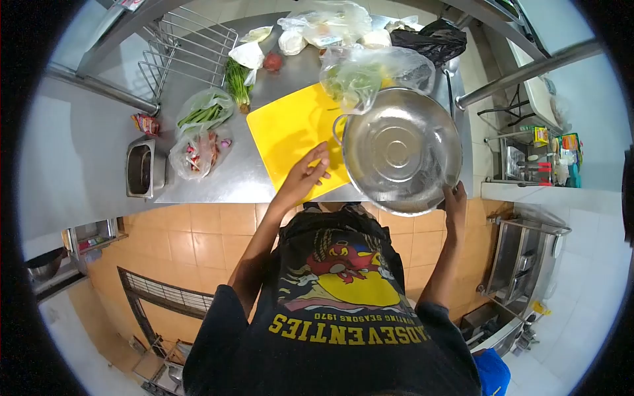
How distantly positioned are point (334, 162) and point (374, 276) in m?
0.32

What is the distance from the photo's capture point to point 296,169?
39.4 centimetres

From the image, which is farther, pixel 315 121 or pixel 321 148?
pixel 315 121

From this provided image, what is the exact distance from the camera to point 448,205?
41.4cm

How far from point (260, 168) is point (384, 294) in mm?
452

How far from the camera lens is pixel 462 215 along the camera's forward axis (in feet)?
1.28

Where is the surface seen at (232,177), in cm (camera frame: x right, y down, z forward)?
(-27.9, -5.8, 53.8)

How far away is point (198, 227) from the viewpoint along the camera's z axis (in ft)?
4.47

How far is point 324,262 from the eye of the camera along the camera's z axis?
1.172 feet

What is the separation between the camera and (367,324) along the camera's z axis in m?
0.21

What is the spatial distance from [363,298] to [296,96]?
510mm

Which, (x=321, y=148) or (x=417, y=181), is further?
(x=417, y=181)

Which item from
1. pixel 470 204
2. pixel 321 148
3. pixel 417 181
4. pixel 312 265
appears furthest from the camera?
pixel 470 204

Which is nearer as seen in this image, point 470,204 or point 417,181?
point 417,181

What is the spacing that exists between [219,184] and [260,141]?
17.9 cm

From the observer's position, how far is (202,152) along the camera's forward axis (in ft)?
1.44

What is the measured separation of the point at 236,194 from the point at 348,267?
389 mm

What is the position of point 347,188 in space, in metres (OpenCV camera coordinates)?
(0.052, -0.024, 0.560)

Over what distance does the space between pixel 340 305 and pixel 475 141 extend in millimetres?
1948

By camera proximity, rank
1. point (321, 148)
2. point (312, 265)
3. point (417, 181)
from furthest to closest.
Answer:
point (417, 181) → point (321, 148) → point (312, 265)

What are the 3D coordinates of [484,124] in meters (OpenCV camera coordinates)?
(1.528, -0.716, 1.463)

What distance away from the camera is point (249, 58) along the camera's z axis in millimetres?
450

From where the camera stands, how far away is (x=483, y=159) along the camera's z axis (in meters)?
1.50
